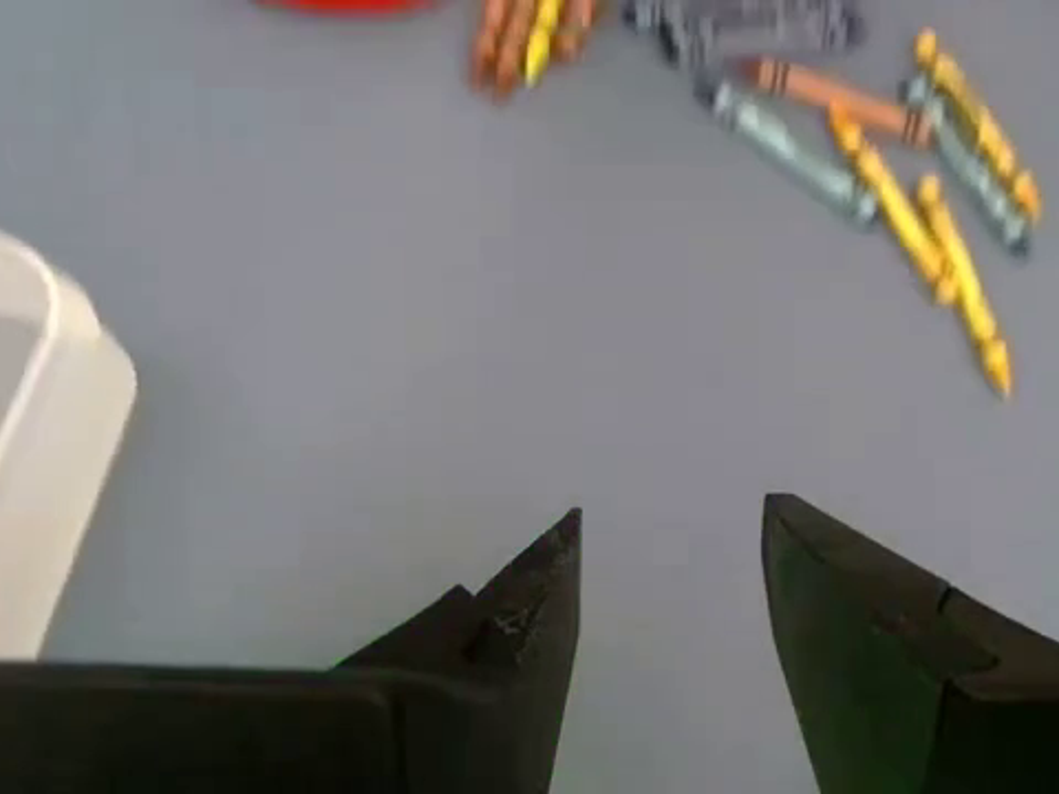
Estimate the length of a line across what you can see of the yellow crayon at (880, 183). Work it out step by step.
Actual span ≈ 9.1 cm
Endpoints: (832, 108), (952, 295)
Apparent span = √((952 − 832)² + (295 − 108)²) = 222 px
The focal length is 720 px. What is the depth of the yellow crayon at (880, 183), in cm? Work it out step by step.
Depth = focal length × actual span / apparent span = 720 × 9.1 / 222 = 29.5 cm
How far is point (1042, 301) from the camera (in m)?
0.30
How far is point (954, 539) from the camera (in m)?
0.27
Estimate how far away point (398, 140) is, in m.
0.26
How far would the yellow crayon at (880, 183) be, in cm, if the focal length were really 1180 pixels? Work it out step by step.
Depth = focal length × actual span / apparent span = 1180 × 9.1 / 222 = 48.4 cm
